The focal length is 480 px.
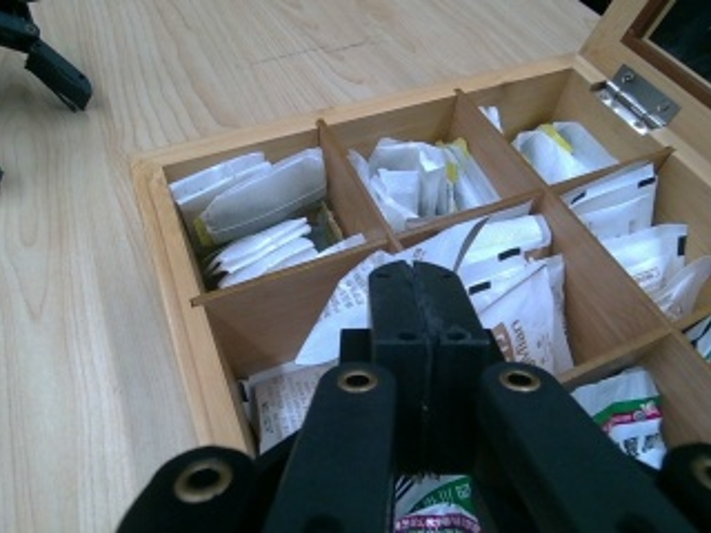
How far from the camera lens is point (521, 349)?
0.586ft

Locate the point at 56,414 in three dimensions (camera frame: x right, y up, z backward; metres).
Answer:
(-0.128, -0.063, -0.210)

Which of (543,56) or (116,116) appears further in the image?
(543,56)

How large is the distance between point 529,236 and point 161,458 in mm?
175

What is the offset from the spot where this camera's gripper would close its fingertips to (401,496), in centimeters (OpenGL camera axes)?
(0.0, -5.4, -1.5)

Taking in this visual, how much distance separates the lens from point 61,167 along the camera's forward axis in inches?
11.64

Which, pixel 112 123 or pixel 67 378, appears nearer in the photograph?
pixel 67 378

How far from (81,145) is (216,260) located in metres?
0.177

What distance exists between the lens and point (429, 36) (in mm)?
395

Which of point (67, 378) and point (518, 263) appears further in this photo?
point (67, 378)

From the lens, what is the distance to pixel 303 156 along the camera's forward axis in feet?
0.660

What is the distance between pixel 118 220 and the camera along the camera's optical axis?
27.2 cm

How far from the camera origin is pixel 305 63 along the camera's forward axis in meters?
0.367

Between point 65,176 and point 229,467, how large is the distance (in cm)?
29.4

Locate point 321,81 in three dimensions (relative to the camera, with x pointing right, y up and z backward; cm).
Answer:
(-2.5, 13.6, -35.4)

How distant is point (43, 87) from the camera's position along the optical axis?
340 millimetres

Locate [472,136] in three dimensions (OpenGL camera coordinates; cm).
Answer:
(5.5, 6.2, -22.8)

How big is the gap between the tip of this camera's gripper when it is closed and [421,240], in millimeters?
71

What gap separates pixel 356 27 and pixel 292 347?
30.4 cm

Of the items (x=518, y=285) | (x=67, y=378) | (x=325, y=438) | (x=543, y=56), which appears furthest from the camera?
(x=543, y=56)

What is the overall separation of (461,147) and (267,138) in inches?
3.63

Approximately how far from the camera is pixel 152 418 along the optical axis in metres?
0.210

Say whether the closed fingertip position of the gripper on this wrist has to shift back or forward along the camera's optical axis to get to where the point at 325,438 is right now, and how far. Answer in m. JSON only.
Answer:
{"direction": "back", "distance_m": 0.054}

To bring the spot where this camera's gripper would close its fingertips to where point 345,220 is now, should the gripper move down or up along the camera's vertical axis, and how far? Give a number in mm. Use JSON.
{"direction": "up", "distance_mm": 26}

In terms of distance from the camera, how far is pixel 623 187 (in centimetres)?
20.4

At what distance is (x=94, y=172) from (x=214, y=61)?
0.430 ft

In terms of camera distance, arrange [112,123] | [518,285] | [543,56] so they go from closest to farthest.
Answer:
[518,285] → [112,123] → [543,56]
